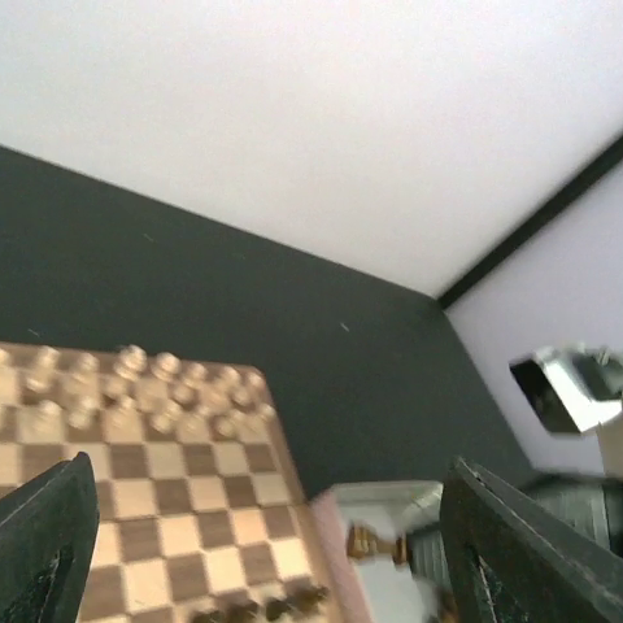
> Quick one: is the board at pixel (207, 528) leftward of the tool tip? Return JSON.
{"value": true}
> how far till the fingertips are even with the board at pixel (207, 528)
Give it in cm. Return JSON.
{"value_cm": 20.1}
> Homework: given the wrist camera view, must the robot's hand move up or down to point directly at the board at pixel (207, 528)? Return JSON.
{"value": "down"}
